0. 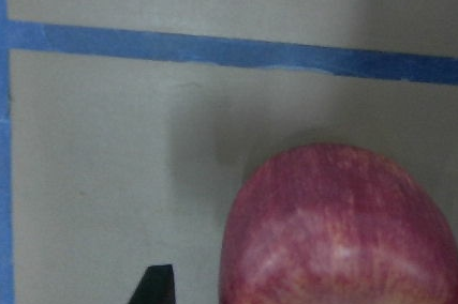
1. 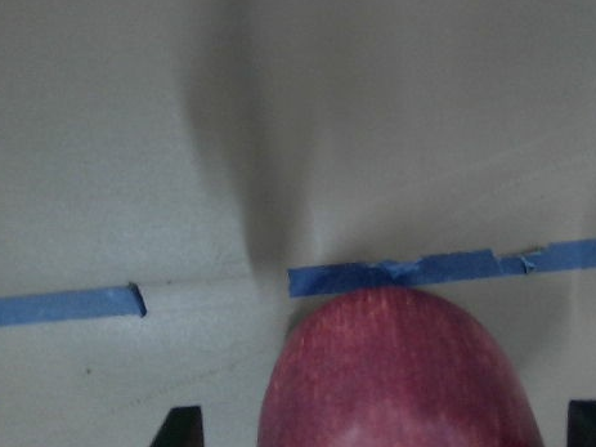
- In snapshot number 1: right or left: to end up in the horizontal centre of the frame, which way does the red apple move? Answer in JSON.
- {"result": "left"}
